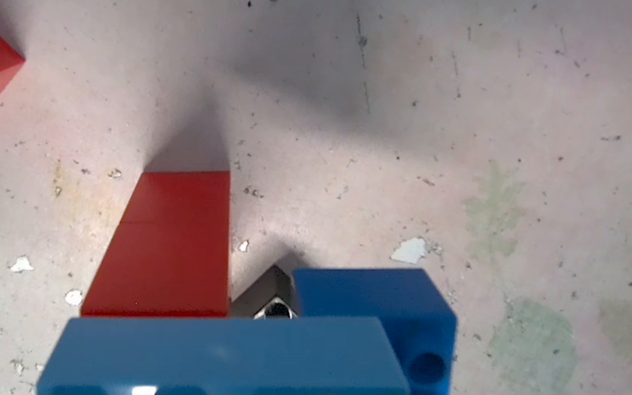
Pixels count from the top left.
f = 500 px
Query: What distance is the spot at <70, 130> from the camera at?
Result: ~16.5 centimeters
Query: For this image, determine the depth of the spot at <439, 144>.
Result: ~18.4 centimeters
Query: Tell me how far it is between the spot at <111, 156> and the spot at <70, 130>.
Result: ~1.7 centimeters
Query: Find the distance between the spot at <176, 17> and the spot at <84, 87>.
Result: ~4.0 centimeters
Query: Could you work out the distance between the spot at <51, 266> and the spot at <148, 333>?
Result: ~12.5 centimeters
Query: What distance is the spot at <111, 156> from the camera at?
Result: ~17.1 centimeters
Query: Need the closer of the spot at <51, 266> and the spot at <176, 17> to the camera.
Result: The spot at <176, 17>
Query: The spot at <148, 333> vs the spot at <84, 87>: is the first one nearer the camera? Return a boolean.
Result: True
